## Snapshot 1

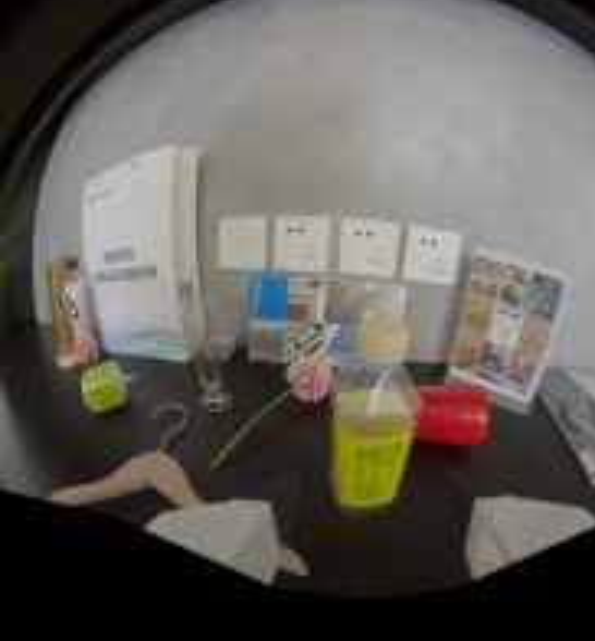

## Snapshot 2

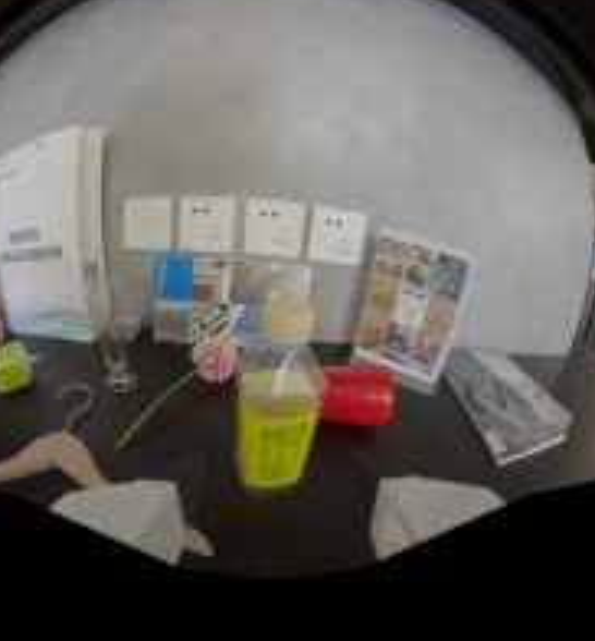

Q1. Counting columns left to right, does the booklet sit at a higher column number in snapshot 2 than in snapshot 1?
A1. no

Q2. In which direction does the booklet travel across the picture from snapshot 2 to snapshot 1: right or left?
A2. right

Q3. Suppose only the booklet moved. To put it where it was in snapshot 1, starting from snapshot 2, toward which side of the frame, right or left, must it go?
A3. right

